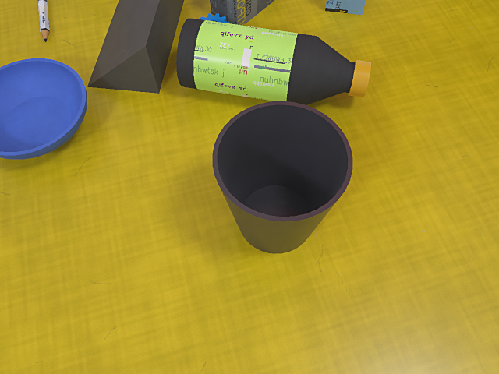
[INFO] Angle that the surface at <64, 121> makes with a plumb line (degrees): 90°
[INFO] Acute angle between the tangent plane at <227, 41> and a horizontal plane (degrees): 15°
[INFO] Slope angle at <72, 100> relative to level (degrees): 38°
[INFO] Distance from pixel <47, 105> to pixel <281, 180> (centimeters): 22.3cm
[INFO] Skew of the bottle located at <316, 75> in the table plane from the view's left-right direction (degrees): 11°
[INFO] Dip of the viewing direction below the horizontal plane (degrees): 62°
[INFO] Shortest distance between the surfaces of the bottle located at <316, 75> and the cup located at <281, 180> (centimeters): 6.4cm
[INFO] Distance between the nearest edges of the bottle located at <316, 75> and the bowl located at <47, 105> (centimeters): 7.8cm
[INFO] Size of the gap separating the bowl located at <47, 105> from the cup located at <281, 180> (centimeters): 13.9cm
